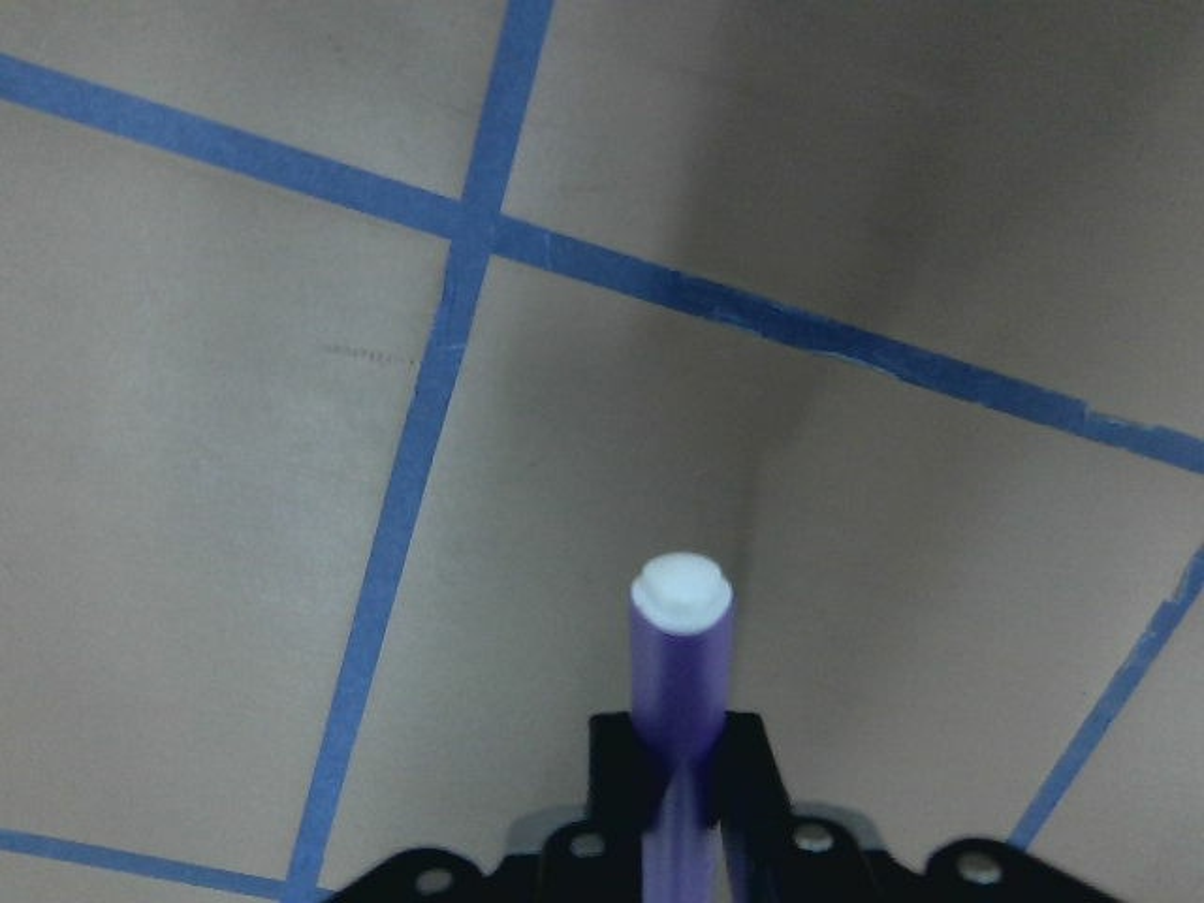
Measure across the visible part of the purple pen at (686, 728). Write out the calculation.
Real span ≈ 1.4 cm
Endpoints: (636, 728), (721, 728)
Apparent span = 721 - 636 = 85 px
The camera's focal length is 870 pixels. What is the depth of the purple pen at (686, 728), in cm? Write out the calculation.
Distance from the camera = focal length * real span / apparent span = 870 * 1.4 / 85 = 14.3 cm
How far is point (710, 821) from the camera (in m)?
0.157
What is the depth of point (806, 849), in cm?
11.1
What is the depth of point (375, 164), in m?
0.210
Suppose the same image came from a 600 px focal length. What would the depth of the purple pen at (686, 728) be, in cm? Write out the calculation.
Distance from the camera = focal length * real span / apparent span = 600 * 1.4 / 85 = 9.9 cm
